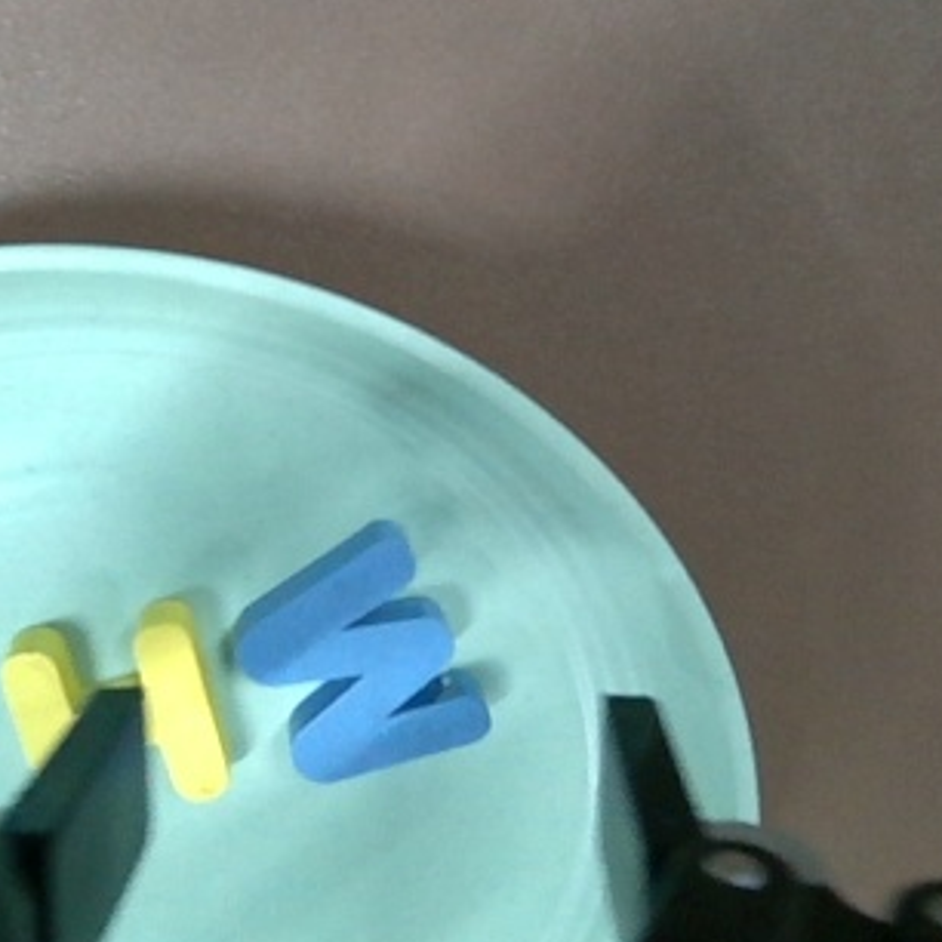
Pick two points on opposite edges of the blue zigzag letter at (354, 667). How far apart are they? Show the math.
True size ≈ 3.6 cm
Opposite edges: (305, 567), (401, 763)
Size in the image = √((401 − 305)² + (763 − 567)²) = 218 px
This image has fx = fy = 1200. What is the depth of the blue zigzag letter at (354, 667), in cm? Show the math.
Distance = focal length × true size / size in the image = 1200 × 3.6 / 218 = 19.8 cm
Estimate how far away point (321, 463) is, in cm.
18.3
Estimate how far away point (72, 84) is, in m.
0.172
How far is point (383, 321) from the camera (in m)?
0.154
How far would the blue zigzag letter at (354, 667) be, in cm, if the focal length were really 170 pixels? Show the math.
Distance = focal length × true size / size in the image = 170 × 3.6 / 218 = 2.8 cm
